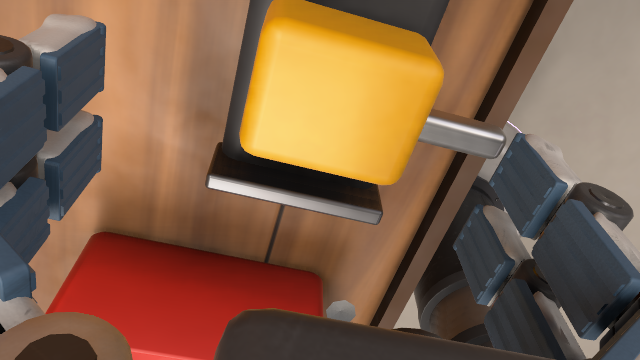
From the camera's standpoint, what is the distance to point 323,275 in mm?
280

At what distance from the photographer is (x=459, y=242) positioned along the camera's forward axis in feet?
0.542

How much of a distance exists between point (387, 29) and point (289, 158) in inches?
2.00

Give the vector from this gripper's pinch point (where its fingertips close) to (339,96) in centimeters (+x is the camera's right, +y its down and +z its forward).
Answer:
(1.0, -1.5, -1.0)

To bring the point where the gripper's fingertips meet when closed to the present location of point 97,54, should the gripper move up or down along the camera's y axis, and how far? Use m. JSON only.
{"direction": "up", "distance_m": 0.024}

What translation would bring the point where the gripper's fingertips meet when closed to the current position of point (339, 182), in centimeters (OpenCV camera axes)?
(1.3, 1.0, 6.1)

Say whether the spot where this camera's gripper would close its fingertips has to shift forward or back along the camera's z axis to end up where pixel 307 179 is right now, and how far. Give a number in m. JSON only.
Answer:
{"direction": "forward", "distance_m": 0.057}

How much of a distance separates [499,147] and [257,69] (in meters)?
0.080

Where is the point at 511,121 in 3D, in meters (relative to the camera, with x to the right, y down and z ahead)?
(0.467, -0.143, 1.174)

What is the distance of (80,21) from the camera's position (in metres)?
0.120

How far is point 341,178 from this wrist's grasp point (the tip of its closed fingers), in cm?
6.2

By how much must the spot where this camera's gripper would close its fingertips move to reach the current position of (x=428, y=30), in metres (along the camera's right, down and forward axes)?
(0.044, -0.045, 0.025)

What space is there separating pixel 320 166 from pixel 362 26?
4.5cm

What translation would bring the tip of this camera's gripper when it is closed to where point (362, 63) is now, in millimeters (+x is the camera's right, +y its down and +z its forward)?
(16, -23, -16)

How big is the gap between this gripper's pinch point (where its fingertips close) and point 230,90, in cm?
8.1

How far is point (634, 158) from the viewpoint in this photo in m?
1.236

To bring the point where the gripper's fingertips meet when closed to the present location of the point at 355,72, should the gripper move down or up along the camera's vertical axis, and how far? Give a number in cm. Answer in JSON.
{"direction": "up", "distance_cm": 2.1}

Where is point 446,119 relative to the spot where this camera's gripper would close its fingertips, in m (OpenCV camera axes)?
(0.044, -0.010, 0.002)

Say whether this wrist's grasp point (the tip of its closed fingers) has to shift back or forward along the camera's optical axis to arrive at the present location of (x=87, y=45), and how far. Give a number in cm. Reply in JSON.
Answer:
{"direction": "back", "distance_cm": 3.1}

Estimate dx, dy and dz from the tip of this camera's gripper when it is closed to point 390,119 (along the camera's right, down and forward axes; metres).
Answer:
(0.026, -0.009, -0.006)
